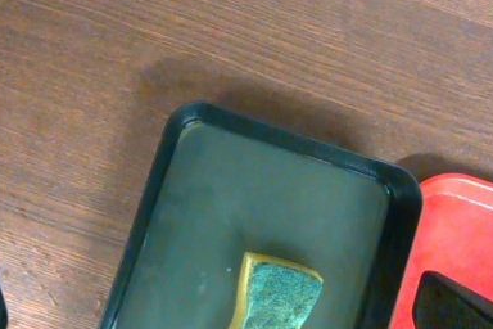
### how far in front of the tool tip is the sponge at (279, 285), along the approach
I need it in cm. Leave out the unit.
15.1

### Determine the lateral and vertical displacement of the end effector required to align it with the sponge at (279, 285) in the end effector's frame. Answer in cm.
right 4.7 / down 14.3

